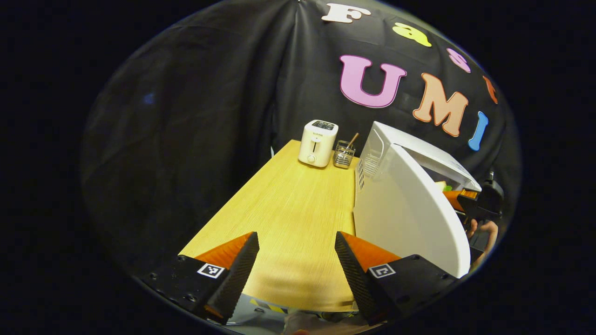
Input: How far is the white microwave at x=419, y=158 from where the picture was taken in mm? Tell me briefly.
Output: Depth: 256 mm.
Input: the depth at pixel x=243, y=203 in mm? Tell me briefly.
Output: 355 mm, roughly.
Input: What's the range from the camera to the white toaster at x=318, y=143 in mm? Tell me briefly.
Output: About 524 mm.
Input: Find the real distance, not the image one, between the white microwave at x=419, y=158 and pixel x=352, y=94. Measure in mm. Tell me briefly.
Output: Roughly 538 mm in a straight line.
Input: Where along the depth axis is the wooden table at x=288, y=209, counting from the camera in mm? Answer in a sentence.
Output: It's roughly 372 mm from the lens.
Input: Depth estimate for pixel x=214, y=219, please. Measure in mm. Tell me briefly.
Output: 288 mm from the camera.
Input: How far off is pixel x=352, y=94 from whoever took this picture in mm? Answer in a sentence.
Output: That's 619 mm.
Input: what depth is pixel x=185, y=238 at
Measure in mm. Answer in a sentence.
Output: The depth is 351 mm.
